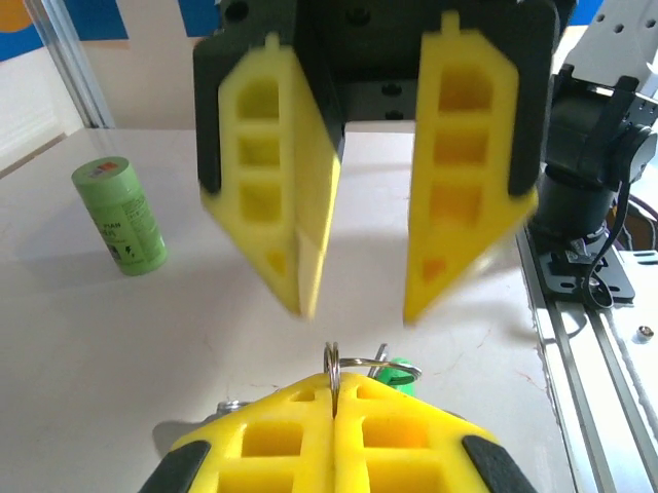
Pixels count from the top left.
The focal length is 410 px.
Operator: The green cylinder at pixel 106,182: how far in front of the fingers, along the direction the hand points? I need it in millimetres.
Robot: 259
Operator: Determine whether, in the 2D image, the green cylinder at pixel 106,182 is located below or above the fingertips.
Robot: above
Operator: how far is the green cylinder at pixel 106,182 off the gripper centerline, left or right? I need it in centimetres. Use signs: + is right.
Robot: -19.2
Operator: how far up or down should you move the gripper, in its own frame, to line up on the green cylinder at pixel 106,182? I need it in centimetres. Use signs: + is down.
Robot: 2.7
